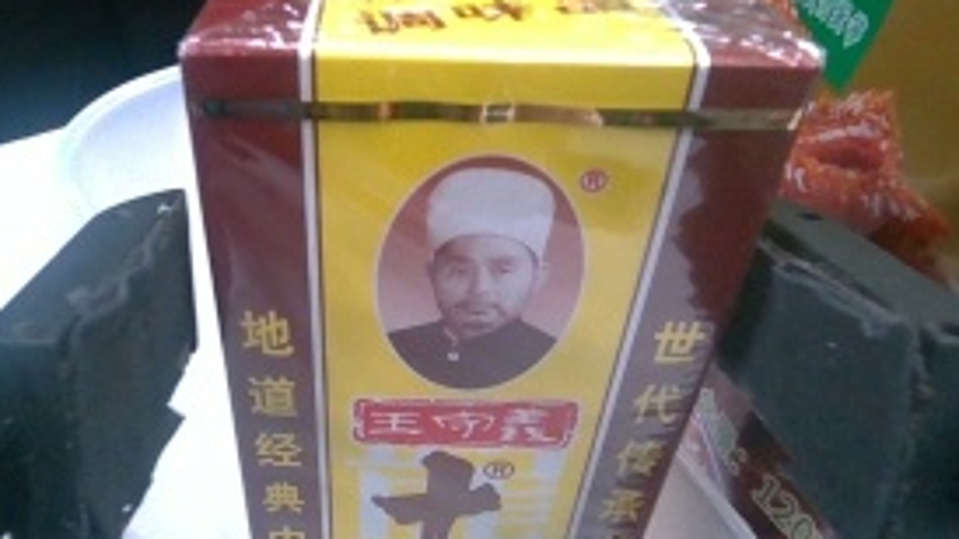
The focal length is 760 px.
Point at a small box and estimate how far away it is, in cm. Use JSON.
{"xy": [495, 145], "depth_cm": 6.4}
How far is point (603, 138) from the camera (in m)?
0.064
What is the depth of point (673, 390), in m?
0.081
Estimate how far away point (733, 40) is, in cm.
6.2
